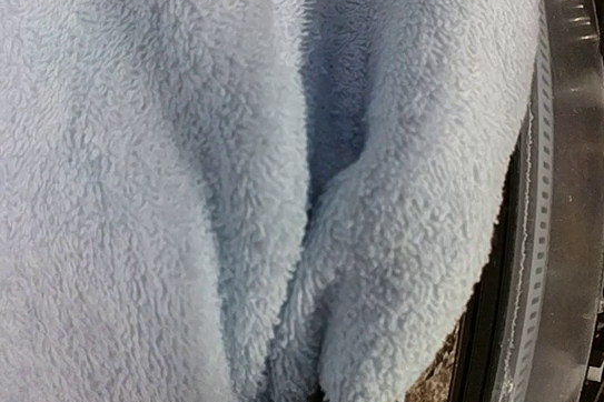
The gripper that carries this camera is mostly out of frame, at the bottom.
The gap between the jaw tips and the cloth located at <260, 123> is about 7.5 centimetres.
